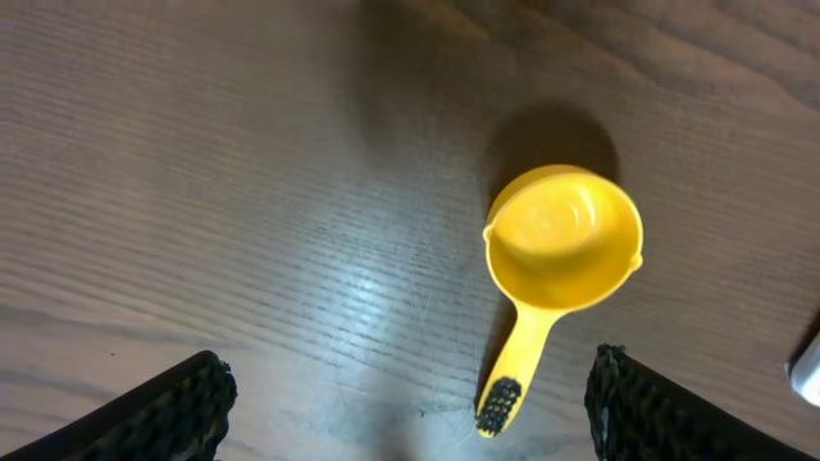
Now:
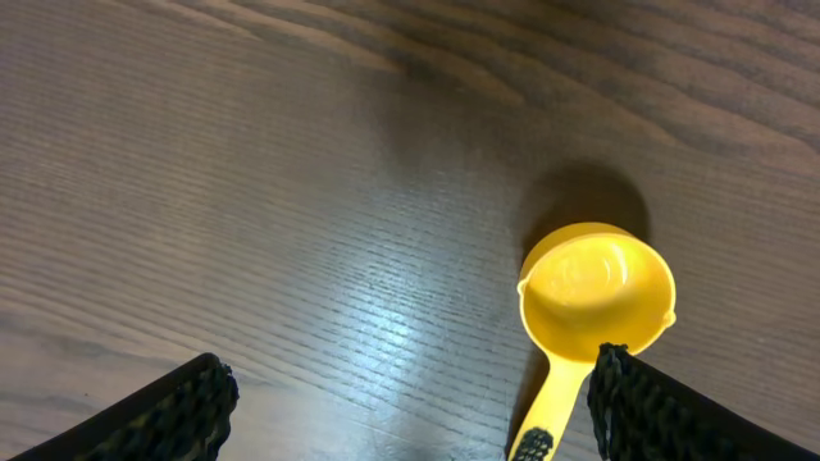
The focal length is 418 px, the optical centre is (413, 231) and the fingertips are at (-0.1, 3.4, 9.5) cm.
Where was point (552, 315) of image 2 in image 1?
[520, 264]
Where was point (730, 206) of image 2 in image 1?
[699, 148]
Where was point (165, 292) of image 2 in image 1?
[110, 253]
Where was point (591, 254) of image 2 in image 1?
[559, 199]
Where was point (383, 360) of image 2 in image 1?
[349, 316]
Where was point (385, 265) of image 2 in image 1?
[346, 217]
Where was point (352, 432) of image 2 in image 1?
[320, 390]
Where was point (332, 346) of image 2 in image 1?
[295, 304]
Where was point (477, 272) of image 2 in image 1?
[443, 222]
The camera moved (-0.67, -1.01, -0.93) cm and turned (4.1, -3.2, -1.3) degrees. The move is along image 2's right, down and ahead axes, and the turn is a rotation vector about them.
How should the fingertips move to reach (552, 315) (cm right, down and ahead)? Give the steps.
In image 1: (520, 264)
Lens distortion: small
Corrected for the turn = (520, 264) rotated by (-4.1, 3.2, 1.3) degrees = (545, 298)
Shift in y = 298 − 315 = -17 px
Pixels from centre = 298 − 231 = 67 px
Depth = (focal length × move down − pixels from centre × move ahead) ÷ shift = (418 × (-1.01) − 67 × (-0.93)) ÷ (-17) = (-422.18 − (-62.31)) ÷ (-17) = -359.87 ÷ (-17) = 21.2 cm
Right of the camera = (x − centre x) × depth ÷ focal length = (552 − 413) × 21.2 ÷ 418 = 7.0 cm
Down from the camera = (y − centre y) × depth ÷ focal length = (315 − 231) × 21.2 ÷ 418 = 4.3 cm
Offset = (right, down, depth) − fingertips = (7.0, 4.3, 21.2) − (-0.1, 3.4, 9.5) = (7.1, 0.9, 11.7) cm
Between the fingers? no
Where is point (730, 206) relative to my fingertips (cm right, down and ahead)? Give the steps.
In image 1: (699, 148)
Lens distortion: small
Corrected for the turn = (699, 148) rotated by (-4.1, 3.2, 1.3) degrees = (733, 183)
Shift in y = 183 − 206 = -23 px
Pixels from centre = 183 − 231 = -48 px
Depth = (focal length × move down − pixels from centre × move ahead) ÷ shift = (418 × (-1.01) − (-48) × (-0.93)) ÷ (-23) = (-422.18 − 44.64) ÷ (-23) = -466.82 ÷ (-23) = 20.3 cm
Right of the camera ≈ 15.6 cm
Down from the camera ≈ -1.2 cm
Offset = (right, down, depth) − fingertips = (15.6, -1.2, 20.3) − (-0.1, 3.4, 9.5) = (15.7, -4.6, 10.8) cm
Between the fingers? no
